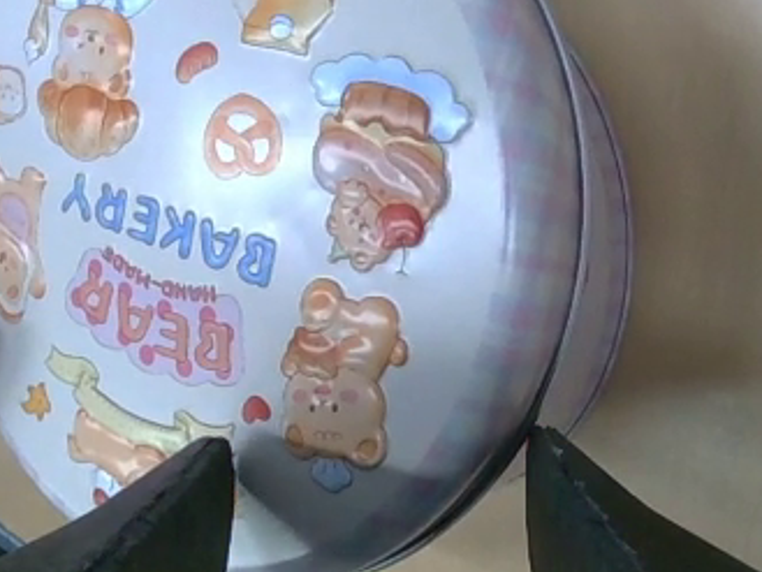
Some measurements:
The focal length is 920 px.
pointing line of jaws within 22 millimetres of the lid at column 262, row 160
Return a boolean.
False

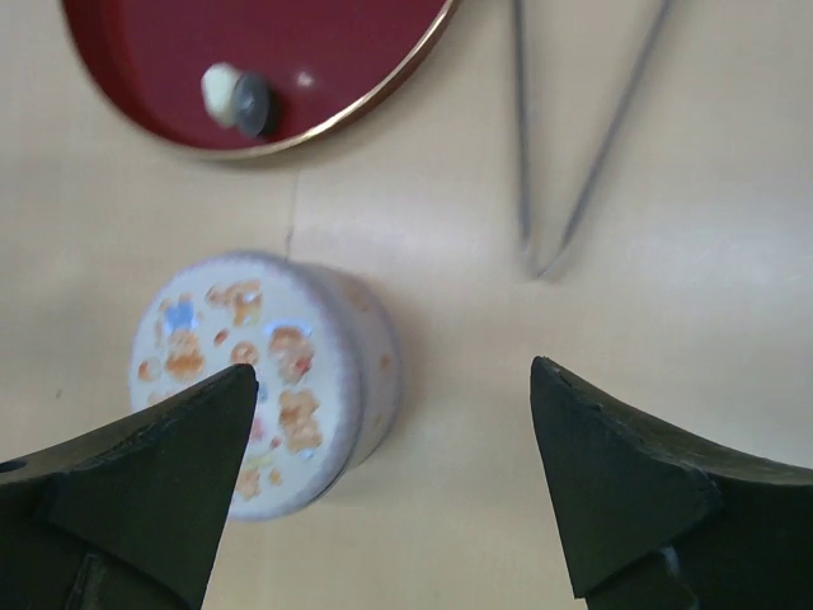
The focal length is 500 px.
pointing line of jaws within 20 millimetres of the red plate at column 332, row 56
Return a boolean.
False

